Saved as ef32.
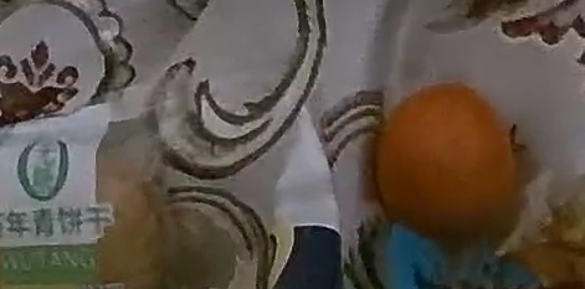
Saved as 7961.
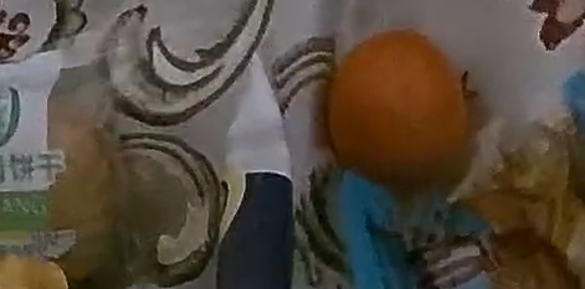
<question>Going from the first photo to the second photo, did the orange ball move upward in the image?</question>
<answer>yes</answer>
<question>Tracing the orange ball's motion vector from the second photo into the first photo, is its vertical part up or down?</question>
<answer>down</answer>
